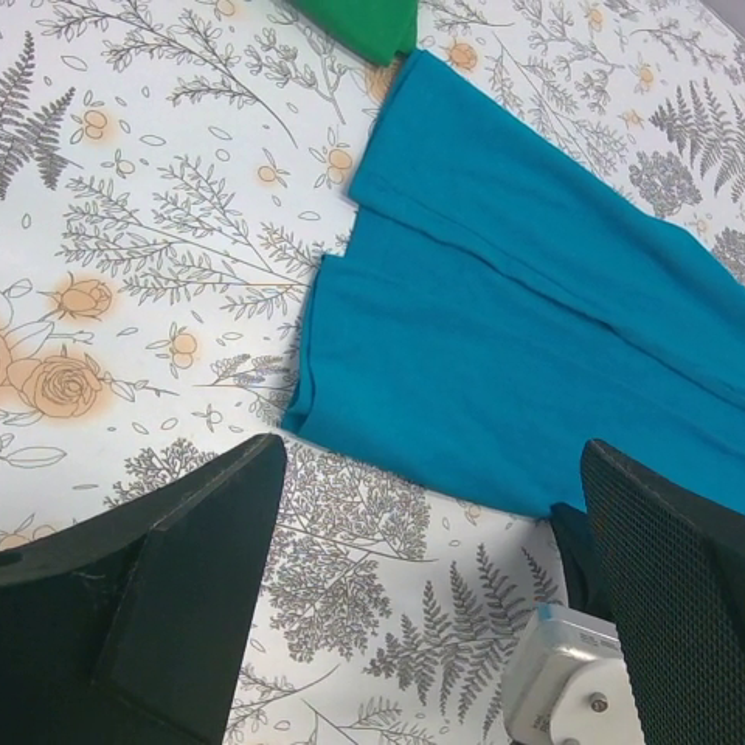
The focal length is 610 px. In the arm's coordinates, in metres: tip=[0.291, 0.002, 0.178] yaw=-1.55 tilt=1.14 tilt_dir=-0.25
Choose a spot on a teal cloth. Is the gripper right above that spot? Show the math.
Teal cloth: at (505, 317)
Going straight down, the gripper lands at: (266, 471)
Gap right in the image ≈ 0.135 m
Gap up in the image ≈ 0.092 m
Image right, in the arm's axes = (cos(yaw), sin(yaw)) = (cos(-1.55), sin(-1.55)) = (0.021, -1.000)
Image up, in the arm's axes = (-sin(yaw), cos(yaw)) = (1.000, 0.021)
Move = gap right × image right + gap up × image up = 0.135 × (0.021, -1.000) + 0.092 × (1.000, 0.021) = (0.095, -0.133) m
New position = tip + move = (0.291, 0.002) + (0.095, -0.133) = (0.386, -0.131) m
Distance to move = √(0.095² + (-0.133)²) = 0.163 m
Lined up (within 0.02 m)? 0.163 ≥ 0.02, so no
